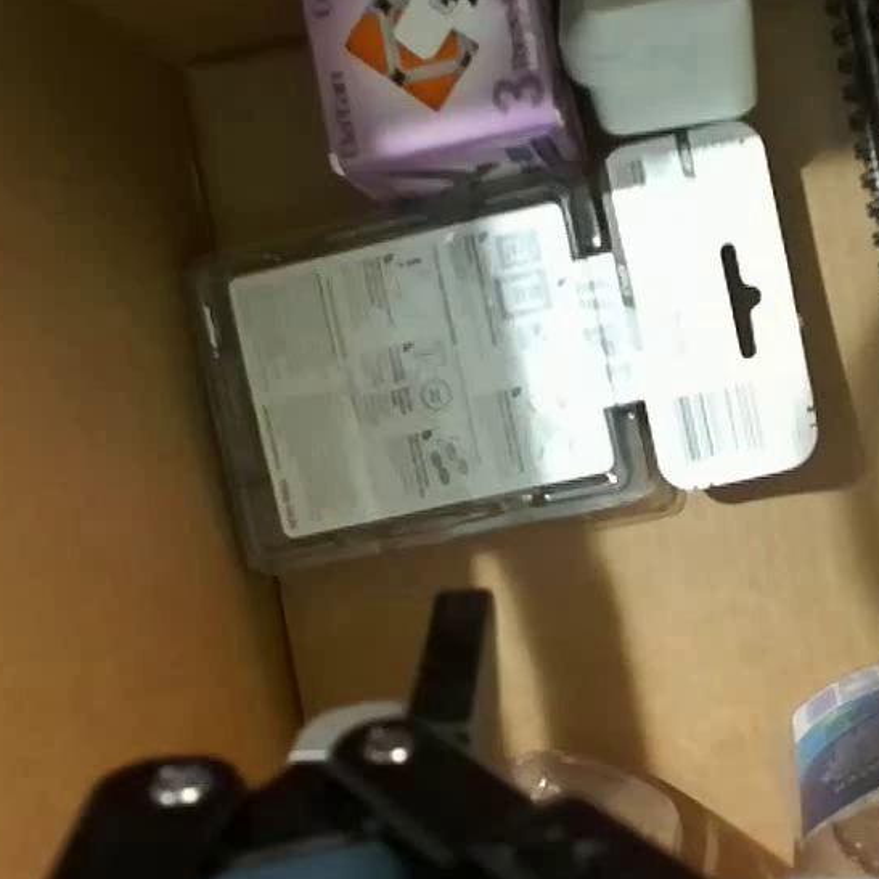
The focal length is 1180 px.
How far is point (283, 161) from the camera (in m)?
0.36
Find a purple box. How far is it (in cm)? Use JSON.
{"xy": [447, 108], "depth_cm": 29.6}
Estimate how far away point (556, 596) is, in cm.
35.7
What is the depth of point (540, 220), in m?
0.33
